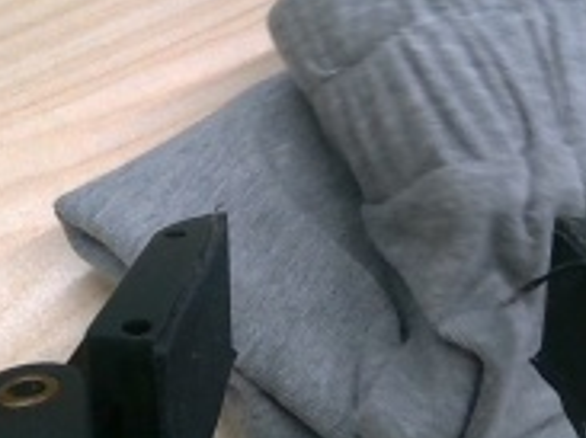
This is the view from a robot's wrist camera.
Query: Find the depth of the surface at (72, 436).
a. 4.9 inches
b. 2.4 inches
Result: b
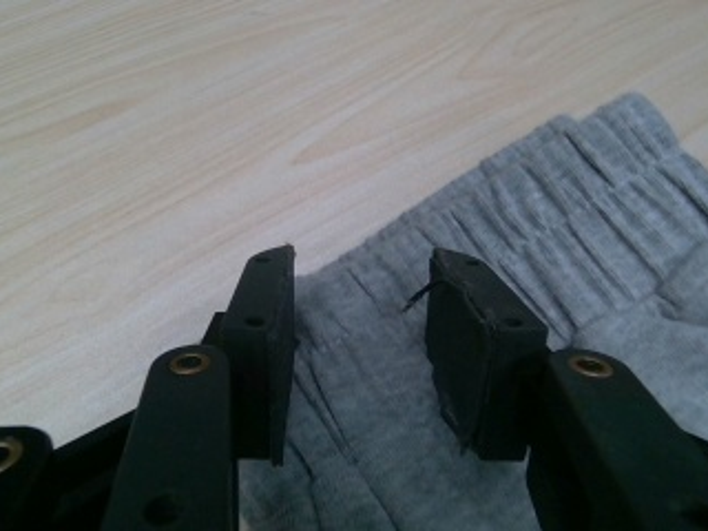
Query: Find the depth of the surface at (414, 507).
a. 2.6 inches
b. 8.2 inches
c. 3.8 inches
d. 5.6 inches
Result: c
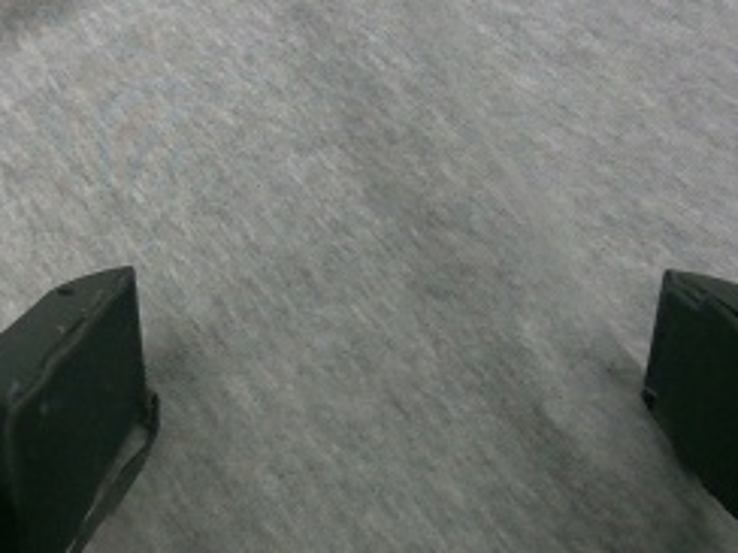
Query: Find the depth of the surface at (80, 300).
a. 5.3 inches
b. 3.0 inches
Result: b
